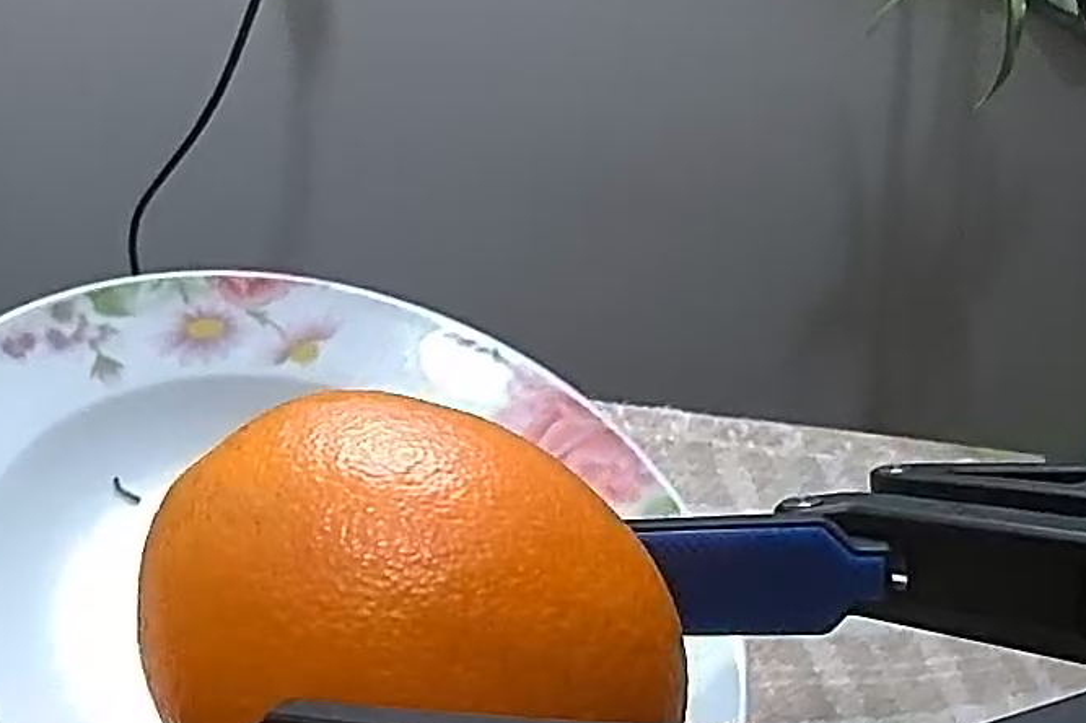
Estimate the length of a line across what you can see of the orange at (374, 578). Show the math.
Physical size ≈ 6.0 cm
Endpoints: (138, 621), (632, 533)
Size in pixels = √((632 - 138)² + (621 - 533)²) = 502 px
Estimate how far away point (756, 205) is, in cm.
48.1
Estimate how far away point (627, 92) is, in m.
0.424
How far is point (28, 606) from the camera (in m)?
0.182
